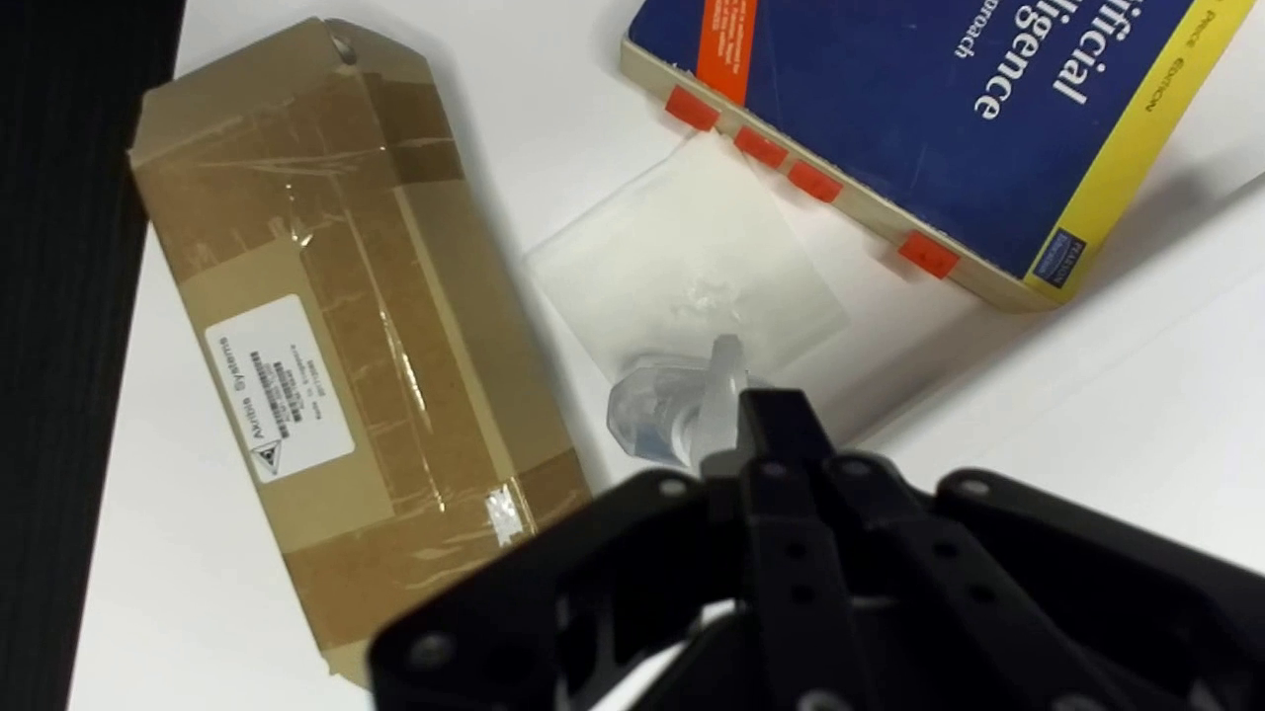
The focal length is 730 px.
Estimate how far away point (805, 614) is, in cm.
8.5
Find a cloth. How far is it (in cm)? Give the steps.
Position in the image: (672, 258)
Edge pixels: (591, 357), (786, 220)
Size in pixels = √((786 − 591)² + (357 − 220)²) = 238 px
Actual size ≈ 12.5 cm
Depth = focal length × actual size ÷ size in pixels = 730 × 12.5 ÷ 238 = 38.3 cm
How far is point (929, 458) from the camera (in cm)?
26.4
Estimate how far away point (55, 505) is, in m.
1.165
